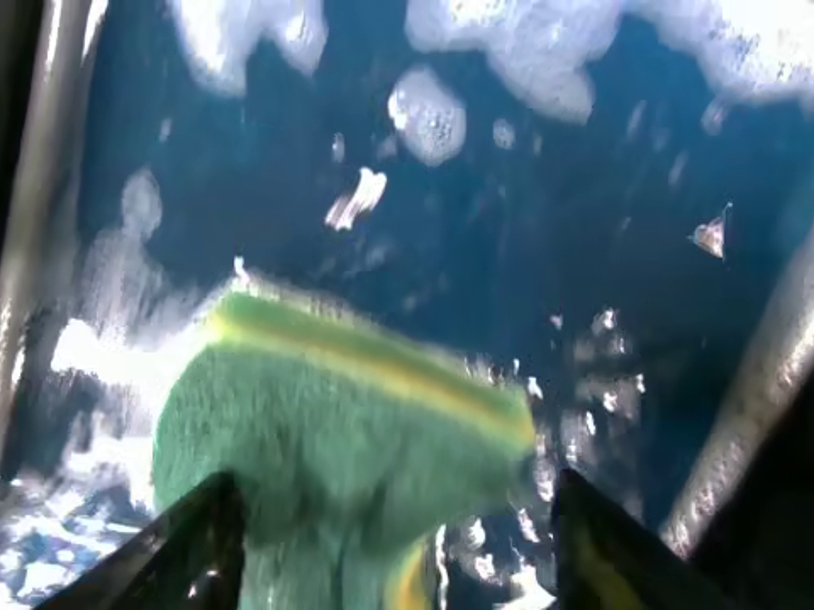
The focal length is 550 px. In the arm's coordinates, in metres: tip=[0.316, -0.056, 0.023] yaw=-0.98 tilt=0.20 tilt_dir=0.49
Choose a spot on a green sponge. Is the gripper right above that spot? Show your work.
Green sponge: at (331, 431)
Where the gripper would land: (392, 479)
Gap right in the picture ≈ -0.011 m
Gap up in the picture ≈ 0.010 m
Picture right, in the arm's axes = (cos(yaw), sin(yaw)) = (cos(-0.98), sin(-0.98)) = (0.557, -0.830)
Picture up, in the arm's axes = (-sin(yaw), cos(yaw)) = (0.830, 0.557)
Move = gap right × picture right + gap up × picture up = -0.011 × (0.557, -0.830) + 0.010 × (0.830, 0.557) = (0.002, 0.015) m
New position = tip + move = (0.316, -0.056) + (0.002, 0.015) = (0.318, -0.041) m
Length of the move = √(0.002² + 0.015²) = 0.015 m
Lined up (within 0.02 m)? 0.015 < 0.02, so yes
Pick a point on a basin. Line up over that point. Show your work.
Basin: at (16, 322)
Where the gripper would land: (392, 479)
Gap right in the picture ≈ -0.082 m
Gap up in the picture ≈ 0.023 m
Picture right, in the arm's axes = (cos(yaw), sin(yaw)) = (cos(-0.98), sin(-0.98)) = (0.557, -0.830)
Picture up, in the arm's axes = (-sin(yaw), cos(yaw)) = (0.830, 0.557)
Move = gap right × picture right + gap up × picture up = -0.082 × (0.557, -0.830) + 0.023 × (0.830, 0.557) = (-0.027, 0.081) m
New position = tip + move = (0.316, -0.056) + (-0.027, 0.081) = (0.289, 0.025) m
Length of the move = √((-0.027)² + 0.081²) = 0.085 m
Lined up before the move (within 0.02 m)? 0.085 ≥ 0.02, so no
